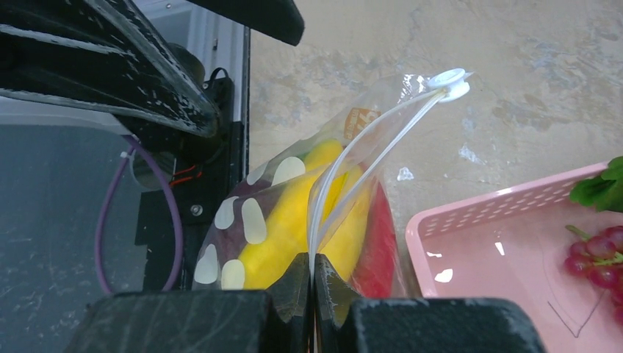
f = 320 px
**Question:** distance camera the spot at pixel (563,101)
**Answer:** 34.2 cm.

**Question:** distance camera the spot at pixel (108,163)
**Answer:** 42.6 cm.

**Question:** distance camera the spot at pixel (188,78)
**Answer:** 10.5 cm.

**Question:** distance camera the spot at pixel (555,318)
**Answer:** 27.3 cm.

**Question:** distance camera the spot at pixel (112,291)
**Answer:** 35.8 cm.

